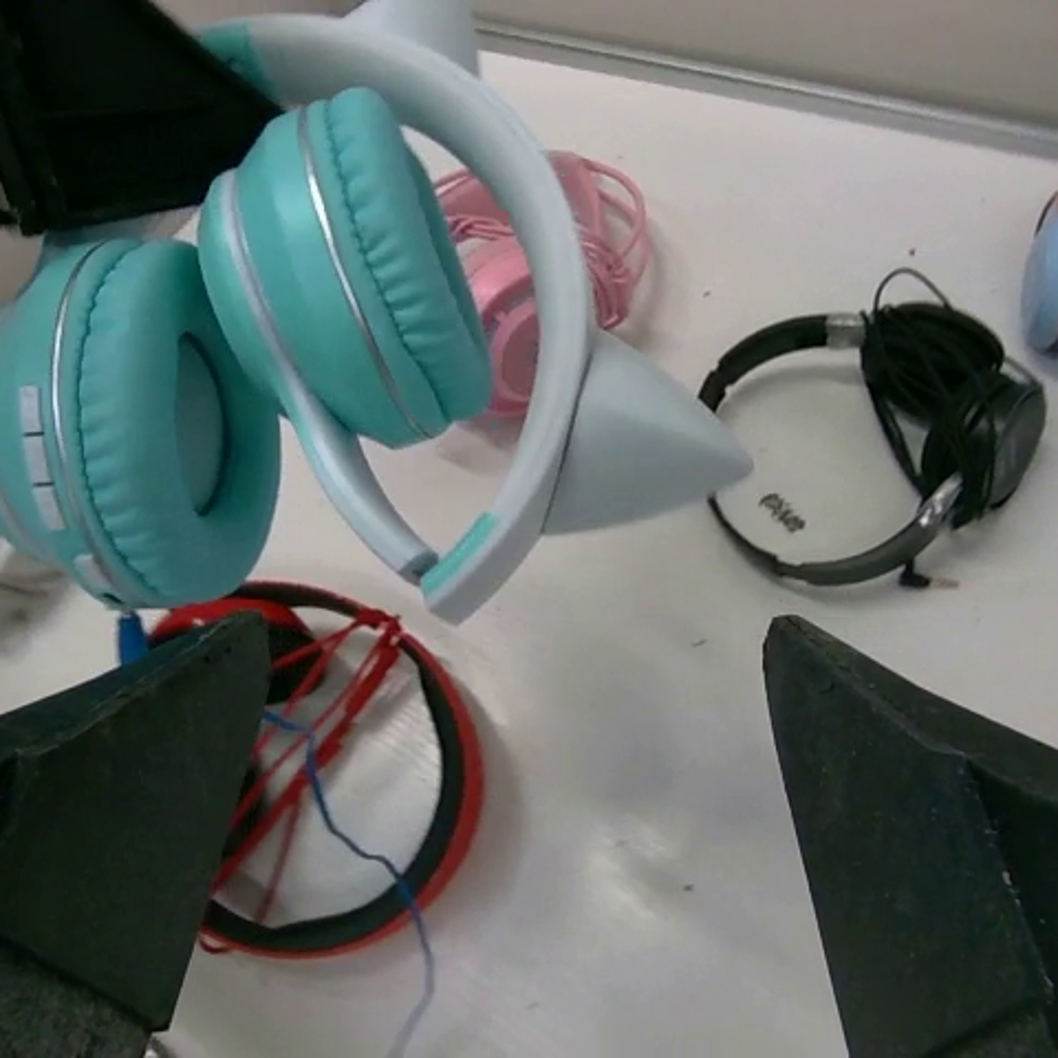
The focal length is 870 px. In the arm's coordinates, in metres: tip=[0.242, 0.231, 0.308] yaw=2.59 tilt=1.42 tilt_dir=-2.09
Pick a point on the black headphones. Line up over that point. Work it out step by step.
Black headphones: pixel (935, 369)
Where the gripper would land: (676, 888)
Offset right in the image ≈ 0.150 m
Offset up in the image ≈ 0.226 m
Image right, in the arm's axes = (cos(yaw), sin(yaw)) = (cos(2.59), sin(2.59)) = (-0.852, 0.524)
Image up, in the arm's axes = (-sin(yaw), cos(yaw)) = (-0.524, -0.852)
Move = offset right × image right + offset up × image up = 0.150 × (-0.852, 0.524) + 0.226 × (-0.524, -0.852) = (-0.246, -0.114) m
Goal = tip + move = (0.242, 0.231) + (-0.246, -0.114) = (-0.004, 0.117) m
Length of the move = √((-0.246)² + (-0.114)²) = 0.271 m
Lined up already (within 0.02 m)? 0.271 ≥ 0.02, so no
